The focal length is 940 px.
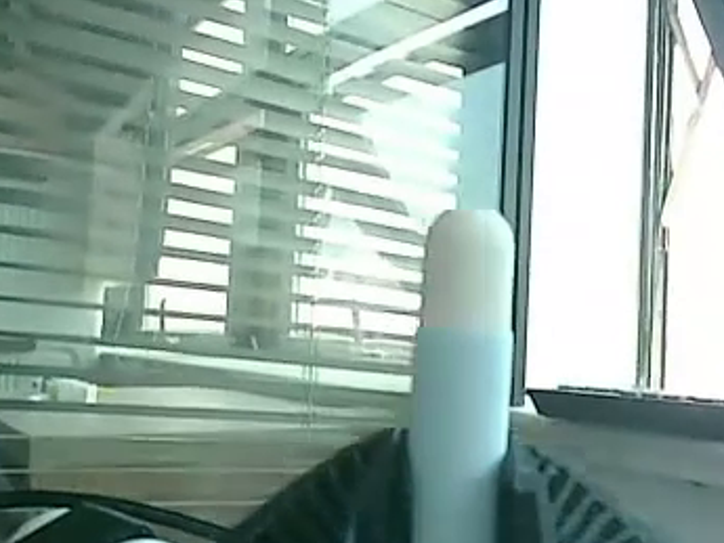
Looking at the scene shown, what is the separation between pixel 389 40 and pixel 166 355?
1.115 feet

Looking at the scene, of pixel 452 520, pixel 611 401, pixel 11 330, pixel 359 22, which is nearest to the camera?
pixel 452 520

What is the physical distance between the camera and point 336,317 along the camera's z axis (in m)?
0.830

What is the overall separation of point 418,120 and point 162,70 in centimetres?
22.4

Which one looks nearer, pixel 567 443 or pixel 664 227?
pixel 567 443

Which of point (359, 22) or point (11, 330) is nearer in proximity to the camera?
point (11, 330)

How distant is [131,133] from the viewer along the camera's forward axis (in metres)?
0.785

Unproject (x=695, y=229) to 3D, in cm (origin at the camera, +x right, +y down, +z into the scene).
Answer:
(33.0, -4.2, 90.5)

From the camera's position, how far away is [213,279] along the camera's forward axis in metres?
0.798

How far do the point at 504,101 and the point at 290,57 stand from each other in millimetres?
199

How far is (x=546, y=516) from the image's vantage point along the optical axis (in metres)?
0.104

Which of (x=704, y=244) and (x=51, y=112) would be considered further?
(x=704, y=244)

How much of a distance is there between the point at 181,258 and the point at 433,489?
692 millimetres

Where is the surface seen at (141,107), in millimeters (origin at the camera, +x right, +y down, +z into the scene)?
(-172, -130, 789)

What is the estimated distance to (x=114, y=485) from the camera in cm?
75.1

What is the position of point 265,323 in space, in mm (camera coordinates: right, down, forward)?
(-79, 44, 807)

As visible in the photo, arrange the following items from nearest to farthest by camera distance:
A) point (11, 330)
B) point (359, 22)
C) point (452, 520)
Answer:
point (452, 520) < point (11, 330) < point (359, 22)

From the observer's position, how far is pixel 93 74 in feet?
2.553

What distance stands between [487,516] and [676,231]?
836 millimetres

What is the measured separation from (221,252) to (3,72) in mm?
205

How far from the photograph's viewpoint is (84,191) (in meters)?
0.771

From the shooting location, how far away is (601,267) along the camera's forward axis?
867 millimetres

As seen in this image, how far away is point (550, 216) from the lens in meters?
0.856
